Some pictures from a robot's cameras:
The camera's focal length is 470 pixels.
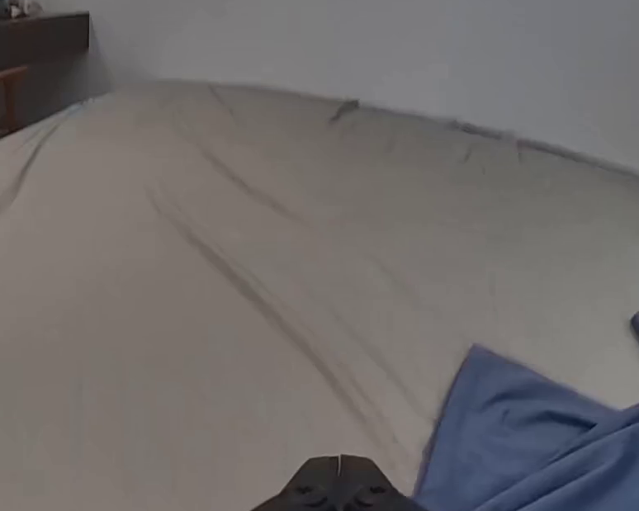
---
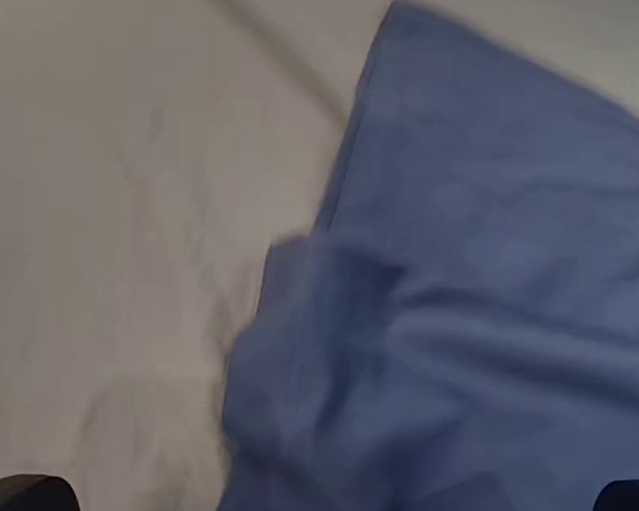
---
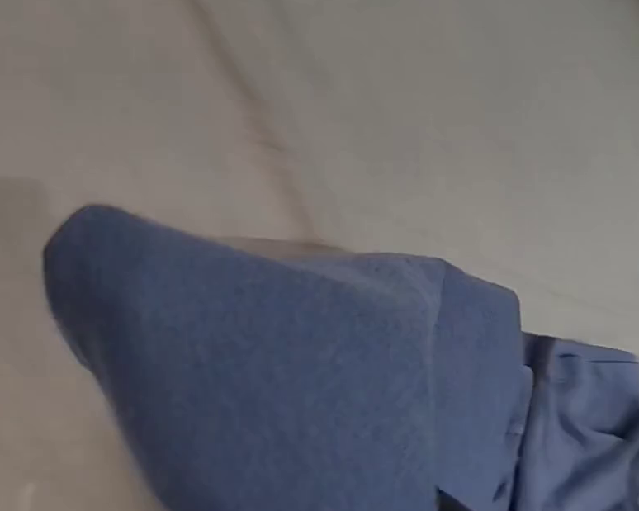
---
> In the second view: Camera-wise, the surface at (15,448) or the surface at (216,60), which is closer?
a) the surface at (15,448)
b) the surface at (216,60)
a) the surface at (15,448)
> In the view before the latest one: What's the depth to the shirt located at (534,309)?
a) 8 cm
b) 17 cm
b) 17 cm
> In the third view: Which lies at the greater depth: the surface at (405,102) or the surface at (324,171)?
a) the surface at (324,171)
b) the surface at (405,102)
b) the surface at (405,102)
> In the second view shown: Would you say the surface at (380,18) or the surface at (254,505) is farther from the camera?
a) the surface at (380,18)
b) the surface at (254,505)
a) the surface at (380,18)
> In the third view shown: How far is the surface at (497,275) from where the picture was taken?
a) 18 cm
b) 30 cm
b) 30 cm
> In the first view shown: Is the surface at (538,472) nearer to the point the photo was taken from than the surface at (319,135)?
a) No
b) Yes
b) Yes
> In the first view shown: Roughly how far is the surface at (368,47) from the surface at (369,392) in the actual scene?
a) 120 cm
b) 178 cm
a) 120 cm
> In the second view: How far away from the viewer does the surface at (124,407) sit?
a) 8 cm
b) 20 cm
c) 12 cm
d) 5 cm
c) 12 cm
